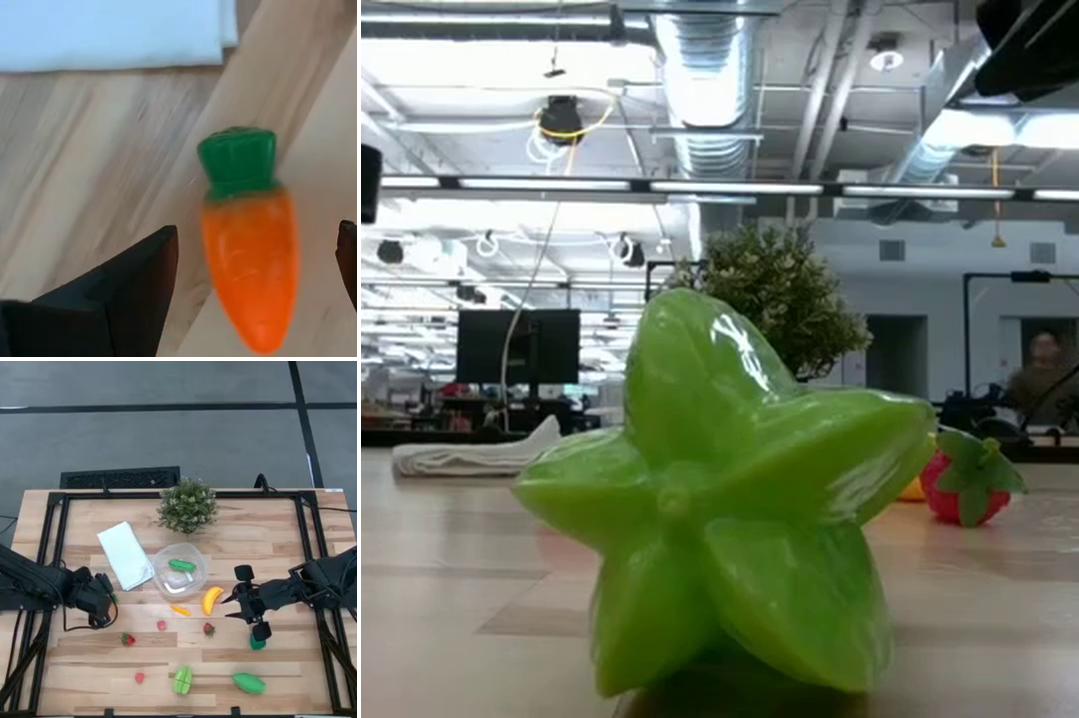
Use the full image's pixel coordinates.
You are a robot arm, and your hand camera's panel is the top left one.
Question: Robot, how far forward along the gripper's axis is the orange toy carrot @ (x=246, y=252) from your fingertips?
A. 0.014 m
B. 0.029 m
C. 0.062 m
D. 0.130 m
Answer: A.

